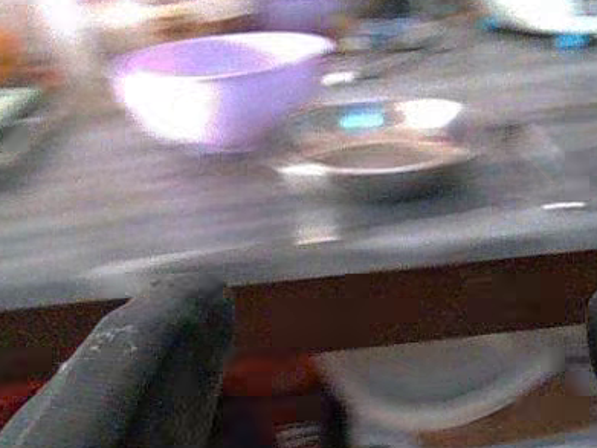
What's the depth of the point at (x=593, y=199) in this frame? Answer in centimetres.
34cm
How far back is the point at (x=484, y=146) relative to the point at (x=526, y=234), as seen by the camera? Answer in centimetres.
11cm
Which object lies further away from the lens, the point at (x=264, y=48) or the point at (x=359, y=63)?
the point at (x=359, y=63)
